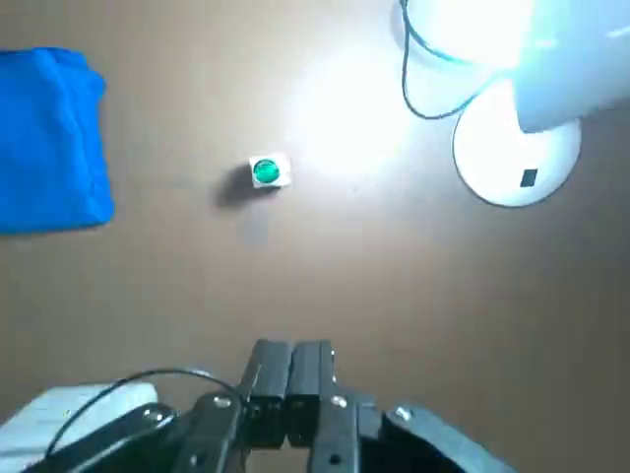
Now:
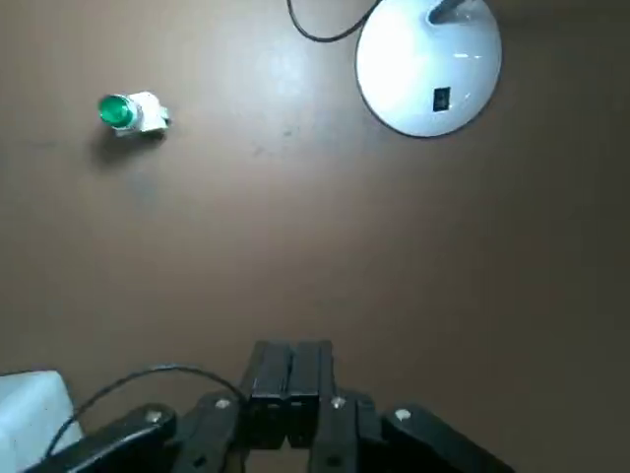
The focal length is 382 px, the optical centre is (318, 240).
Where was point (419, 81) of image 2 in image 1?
[509, 160]
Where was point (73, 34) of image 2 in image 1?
[218, 96]
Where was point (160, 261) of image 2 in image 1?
[260, 294]
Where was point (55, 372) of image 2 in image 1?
[150, 384]
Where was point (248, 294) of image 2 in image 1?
[333, 330]
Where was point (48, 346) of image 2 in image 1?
[147, 360]
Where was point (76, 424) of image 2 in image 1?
hidden
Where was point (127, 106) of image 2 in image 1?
[276, 169]
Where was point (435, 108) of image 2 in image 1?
[522, 185]
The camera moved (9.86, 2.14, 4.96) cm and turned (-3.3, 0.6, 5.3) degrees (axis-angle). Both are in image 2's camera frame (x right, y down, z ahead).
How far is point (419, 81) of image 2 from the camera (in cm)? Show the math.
Match in image 1: (509, 160)
Lens distortion: small
Without the rotation = (509, 160) rotated by (3.3, -0.6, -5.3) degrees = (498, 120)
Parallax in x = 498 - 419 = 79 px
Pixels from centre = 498 - 318 = 180 px
Depth = (focal length * move right - pixels from centre * move ahead) / parallax = (382 * 9.86 - 180 * 4.96) / 79 = (3766.52 - 892.8) / 79 = 2873.72 / 79 = 36.4 cm
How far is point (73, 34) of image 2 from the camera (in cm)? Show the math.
Match in image 1: (218, 96)
Lens distortion: small
Without the rotation = (218, 96) rotated by (3.3, -0.6, -5.3) degrees = (197, 80)
Parallax in x = 197 - 73 = 124 px
Pixels from centre = 197 - 318 = -121 px
Depth = (focal length * move right - pixels from centre * move ahead) / parallax = (382 * 9.86 - (-121) * 4.96) / 124 = (3766.52 - (-600.16)) / 124 = 4366.68 / 124 = 35.2 cm
